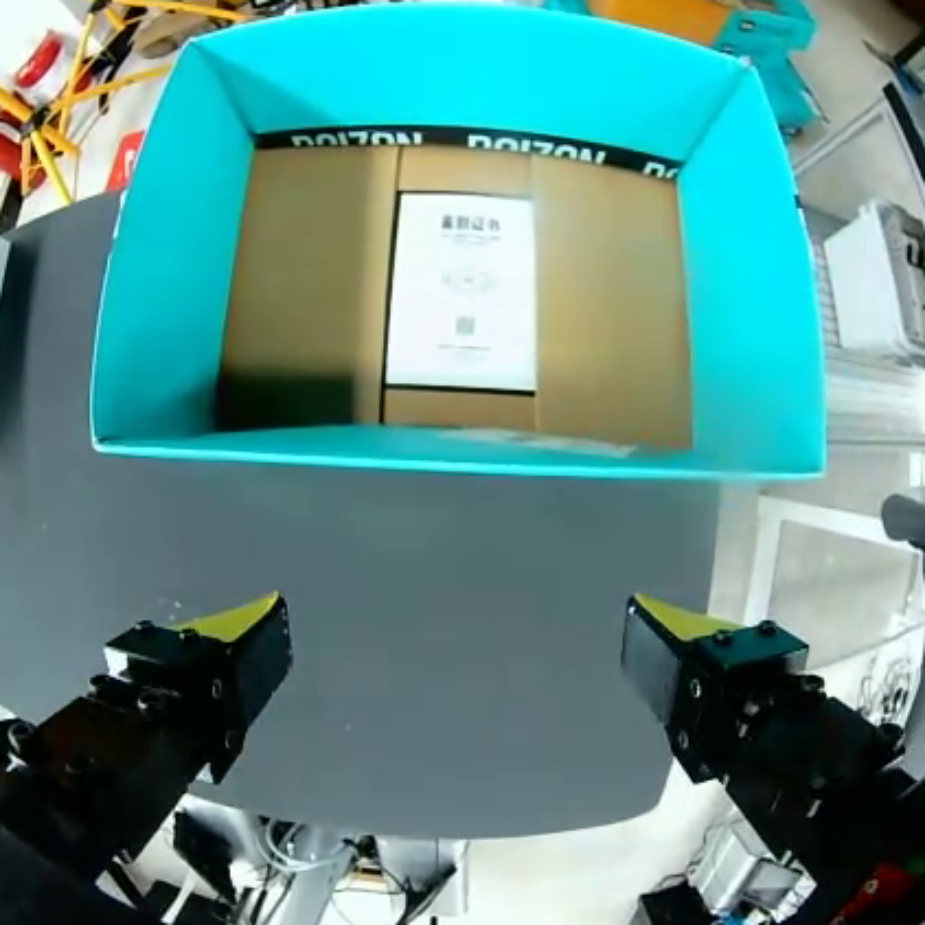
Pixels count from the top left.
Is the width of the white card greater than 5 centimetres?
yes
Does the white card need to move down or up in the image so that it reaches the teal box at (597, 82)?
up
